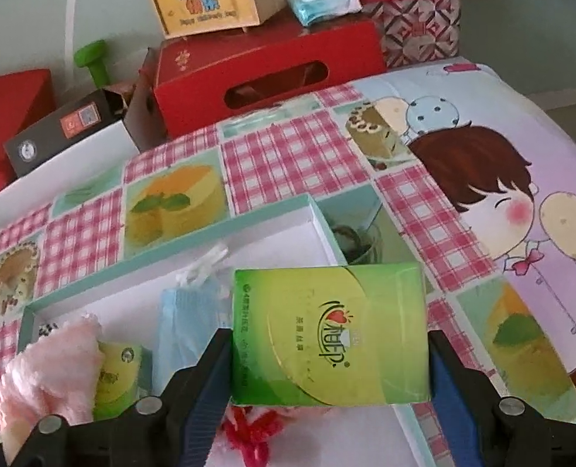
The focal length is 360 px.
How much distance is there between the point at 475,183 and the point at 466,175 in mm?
13

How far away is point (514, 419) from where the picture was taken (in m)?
0.060

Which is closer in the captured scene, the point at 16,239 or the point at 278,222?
the point at 278,222

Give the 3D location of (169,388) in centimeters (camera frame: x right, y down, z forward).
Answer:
(-3.1, 3.9, 8.2)

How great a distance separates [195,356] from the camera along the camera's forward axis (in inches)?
8.15

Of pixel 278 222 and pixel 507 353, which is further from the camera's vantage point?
pixel 278 222

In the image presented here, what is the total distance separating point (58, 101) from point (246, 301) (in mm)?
788

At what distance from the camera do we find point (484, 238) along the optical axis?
241mm

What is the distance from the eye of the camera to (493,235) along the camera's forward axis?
0.239m

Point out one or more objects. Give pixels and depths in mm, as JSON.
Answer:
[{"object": "green tissue pack", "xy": [328, 336], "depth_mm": 106}, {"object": "box", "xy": [307, 214], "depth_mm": 283}]

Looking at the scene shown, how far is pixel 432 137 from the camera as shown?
318mm

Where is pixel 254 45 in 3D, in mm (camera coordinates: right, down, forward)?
(-53, -268, 464)

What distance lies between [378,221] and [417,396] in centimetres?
19.6

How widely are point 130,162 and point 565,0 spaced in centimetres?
115.6

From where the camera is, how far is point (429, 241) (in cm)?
25.4

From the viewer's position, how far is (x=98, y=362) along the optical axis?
208 mm

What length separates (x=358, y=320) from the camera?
0.348ft

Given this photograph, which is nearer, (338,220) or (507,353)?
(507,353)
